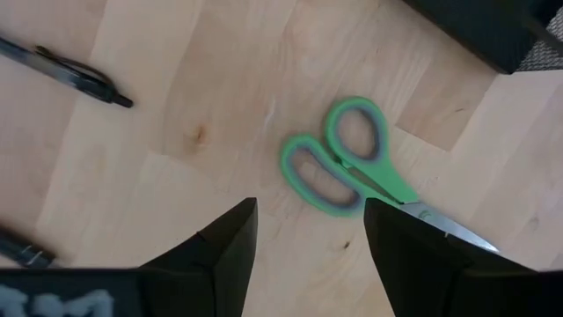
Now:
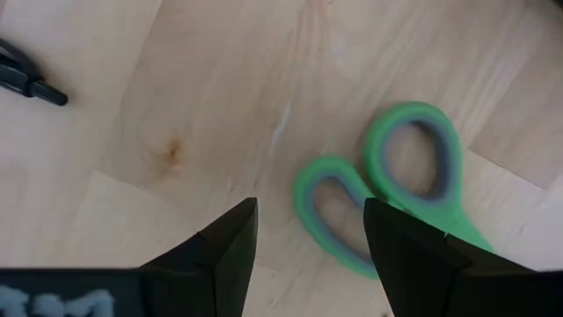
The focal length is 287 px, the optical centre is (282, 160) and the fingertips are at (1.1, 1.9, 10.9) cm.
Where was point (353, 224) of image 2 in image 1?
[321, 178]
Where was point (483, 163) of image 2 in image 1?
[405, 135]
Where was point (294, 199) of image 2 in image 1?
[281, 165]
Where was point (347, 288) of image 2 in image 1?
[322, 225]
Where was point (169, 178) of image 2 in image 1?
[198, 153]
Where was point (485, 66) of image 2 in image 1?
[400, 71]
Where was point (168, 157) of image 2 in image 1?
[196, 139]
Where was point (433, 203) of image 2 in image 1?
[371, 163]
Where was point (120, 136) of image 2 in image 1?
[165, 126]
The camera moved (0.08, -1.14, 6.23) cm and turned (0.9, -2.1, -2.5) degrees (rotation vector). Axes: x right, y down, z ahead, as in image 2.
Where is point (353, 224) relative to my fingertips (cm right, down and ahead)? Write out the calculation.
Same point in image 1: (321, 178)
Lens distortion: small
Without the rotation = (321, 178) rotated by (-0.9, 2.1, 2.5) degrees = (331, 185)
Shift in y = 185 - 224 = -39 px
Pixels from centre = 185 - 160 = 25 px
Depth = (focal length · move down - pixels from centre · move ahead) / shift = (287 · (-1.14) - 25 · 6.23) / (-39) = (-327.18 - 155.75) / (-39) = -482.93 / (-39) = 12.4 cm
Right of the camera = (x - centre x) · depth / focal length = (353 - 282) · 12.4 / 287 = 3.1 cm
Down from the camera = (y - centre y) · depth / focal length = (224 - 160) · 12.4 / 287 = 2.8 cm
Offset = (right, down, depth) - fingertips = (3.1, 2.8, 12.4) - (1.1, 1.9, 10.9) = (2.0, 0.9, 1.5) cm
Is that point where the fingertips would close? maybe
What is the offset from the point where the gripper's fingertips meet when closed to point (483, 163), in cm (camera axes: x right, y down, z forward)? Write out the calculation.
Same point in image 1: (405, 135)
Lens distortion: small
Without the rotation = (405, 135) rotated by (-0.9, 2.1, 2.5) degrees = (418, 145)
Shift in x = 418 - 483 = -65 px
Pixels from centre = 418 - 282 = 136 px
Depth = (focal length · move right - pixels from centre · move ahead) / shift = (287 · 0.08 - 136 · 6.23) / (-65) = (22.96 - 847.28) / (-65) = -824.32 / (-65) = 12.7 cm
Right of the camera = (x - centre x) · depth / focal length = (483 - 282) · 12.7 / 287 = 8.9 cm
Down from the camera = (y - centre y) · depth / focal length = (163 - 160) · 12.7 / 287 = 0.1 cm
Offset = (right, down, depth) - fingertips = (8.9, 0.1, 12.7) - (1.1, 1.9, 10.9) = (7.8, -1.8, 1.8) cm
Is that point where the fingertips would close? no
